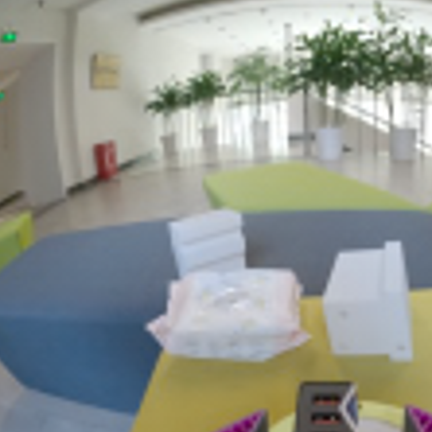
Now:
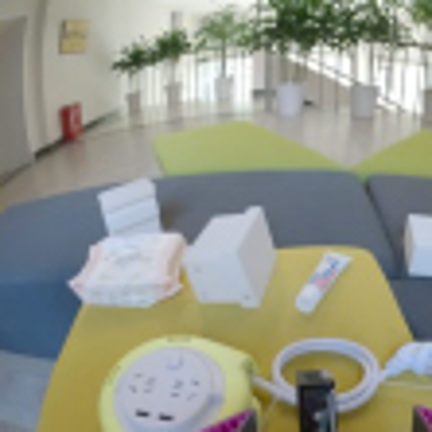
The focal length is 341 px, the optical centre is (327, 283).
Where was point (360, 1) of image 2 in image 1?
[392, 40]
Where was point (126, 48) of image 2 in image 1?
[159, 88]
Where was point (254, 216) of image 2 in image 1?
[395, 251]
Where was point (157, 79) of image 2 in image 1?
[192, 122]
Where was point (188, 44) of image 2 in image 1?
[222, 87]
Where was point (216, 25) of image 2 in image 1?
[247, 67]
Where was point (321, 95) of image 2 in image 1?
[359, 139]
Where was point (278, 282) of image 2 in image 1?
[421, 329]
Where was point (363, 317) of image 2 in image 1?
out of view
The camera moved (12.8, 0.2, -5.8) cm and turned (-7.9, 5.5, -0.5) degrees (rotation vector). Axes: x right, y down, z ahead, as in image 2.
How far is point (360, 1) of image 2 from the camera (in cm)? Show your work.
Match in image 1: (392, 40)
Lens distortion: too large to triangulate
Estimated depth: about 288.3 cm
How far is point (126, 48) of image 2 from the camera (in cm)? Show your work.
Match in image 1: (159, 88)
Lens distortion: too large to triangulate
Estimated depth: about 416.5 cm
